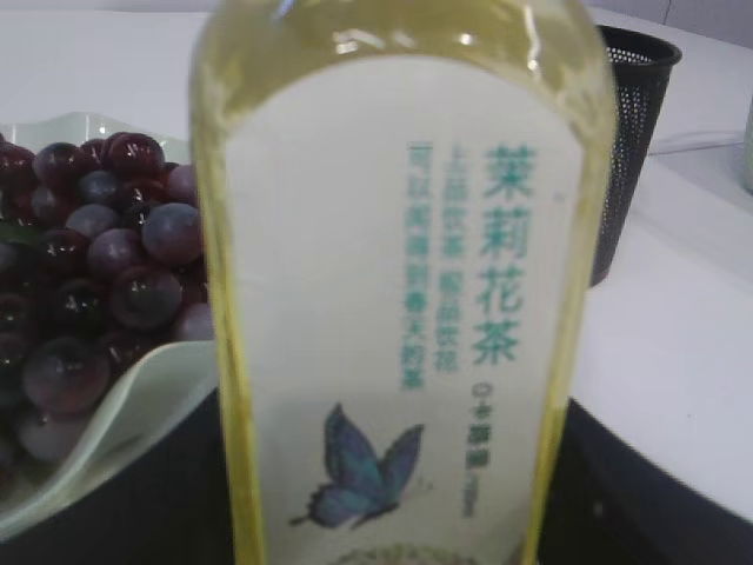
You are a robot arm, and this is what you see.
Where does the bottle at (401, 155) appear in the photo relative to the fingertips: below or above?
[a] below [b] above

[b]

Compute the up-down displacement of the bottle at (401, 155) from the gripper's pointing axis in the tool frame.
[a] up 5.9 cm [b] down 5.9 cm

[a]

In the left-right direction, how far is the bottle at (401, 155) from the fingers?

right 0.1 cm

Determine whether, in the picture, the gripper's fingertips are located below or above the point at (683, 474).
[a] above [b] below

[a]

